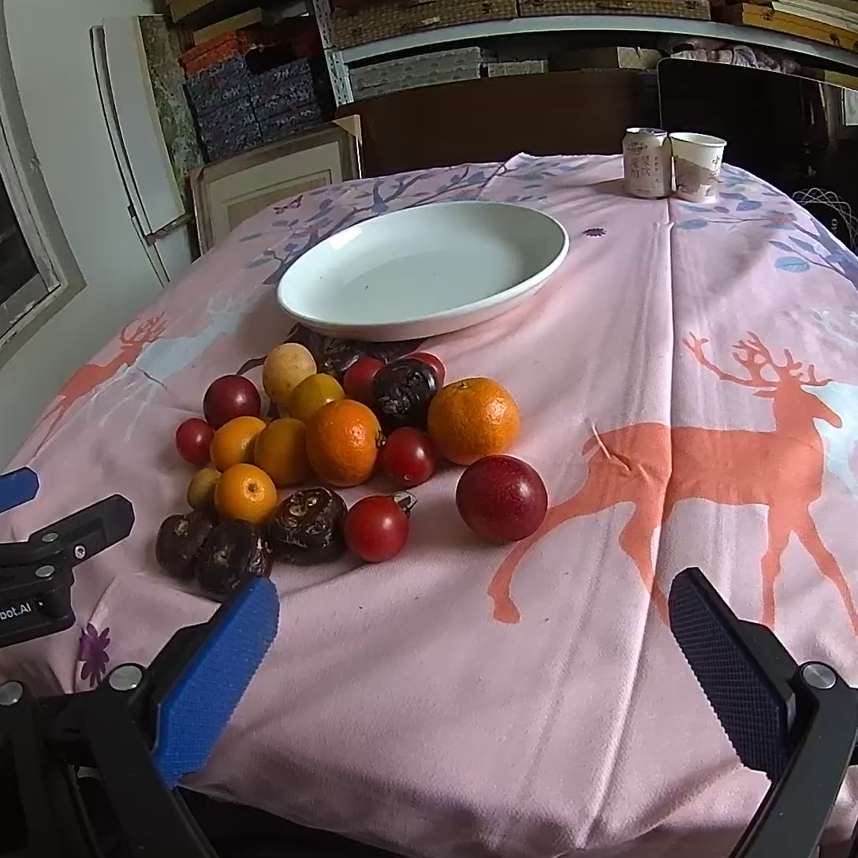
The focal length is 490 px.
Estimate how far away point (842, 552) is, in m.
0.175
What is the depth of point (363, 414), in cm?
24.3
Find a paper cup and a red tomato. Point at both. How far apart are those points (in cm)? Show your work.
Paper cup: pixel (699, 154), depth ~ 47.2 cm
Red tomato: pixel (409, 457), depth ~ 24.1 cm
Offset across the image ~ 46.6 cm
Depth offset = 47.2 - 24.1 = 23.1 cm
Straight-line distance = sqrt(offset across the image**2 + depth offset**2) = sqrt(46.6**2 + 23.1**2) = 52.0 cm
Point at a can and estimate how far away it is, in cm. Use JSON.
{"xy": [646, 147], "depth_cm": 49.9}
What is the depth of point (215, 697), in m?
0.074
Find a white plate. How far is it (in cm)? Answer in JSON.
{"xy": [435, 269], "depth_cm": 43.1}
